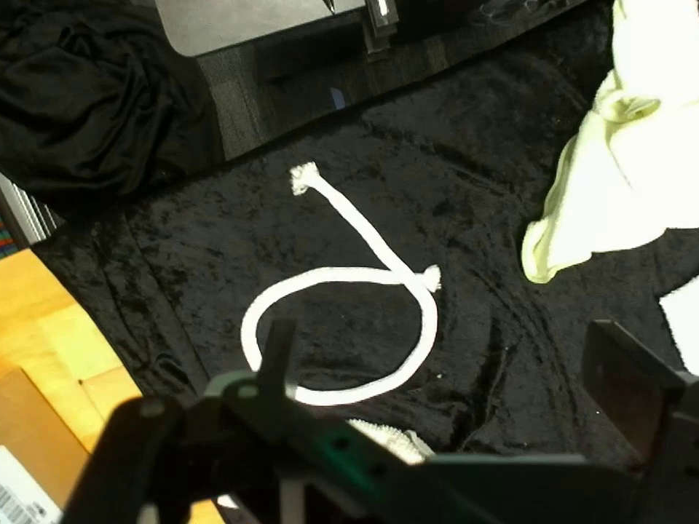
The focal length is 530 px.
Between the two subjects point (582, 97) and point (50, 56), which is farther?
point (50, 56)

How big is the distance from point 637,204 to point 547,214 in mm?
75

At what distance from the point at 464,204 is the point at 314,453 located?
439mm

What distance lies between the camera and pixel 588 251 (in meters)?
0.48

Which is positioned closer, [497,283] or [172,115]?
[497,283]

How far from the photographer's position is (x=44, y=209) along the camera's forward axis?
140.9 centimetres

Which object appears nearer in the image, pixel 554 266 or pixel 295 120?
pixel 554 266

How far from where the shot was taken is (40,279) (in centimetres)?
52.5

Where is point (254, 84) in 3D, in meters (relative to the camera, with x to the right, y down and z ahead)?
(-0.251, -0.469, 1.407)

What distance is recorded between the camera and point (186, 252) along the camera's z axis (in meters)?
0.52

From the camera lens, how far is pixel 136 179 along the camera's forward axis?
138.0 centimetres

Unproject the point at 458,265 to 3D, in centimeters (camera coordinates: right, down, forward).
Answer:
(10.5, 0.3, 51.8)

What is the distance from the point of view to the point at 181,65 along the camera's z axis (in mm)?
1350

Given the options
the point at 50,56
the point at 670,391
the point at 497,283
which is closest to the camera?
the point at 670,391

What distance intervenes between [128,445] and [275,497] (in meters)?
0.03

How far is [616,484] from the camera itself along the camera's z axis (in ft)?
0.29

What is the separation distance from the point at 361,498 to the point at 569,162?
18.00 inches

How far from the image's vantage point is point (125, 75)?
4.300ft

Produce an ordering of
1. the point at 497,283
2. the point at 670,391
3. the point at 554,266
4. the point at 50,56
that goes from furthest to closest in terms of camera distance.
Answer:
the point at 50,56
the point at 497,283
the point at 554,266
the point at 670,391

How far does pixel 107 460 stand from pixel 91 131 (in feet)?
4.63

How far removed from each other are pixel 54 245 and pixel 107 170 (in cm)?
94.0

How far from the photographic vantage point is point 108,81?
129.7 centimetres

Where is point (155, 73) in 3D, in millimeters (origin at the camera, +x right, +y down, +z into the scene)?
(-489, -474, 1343)
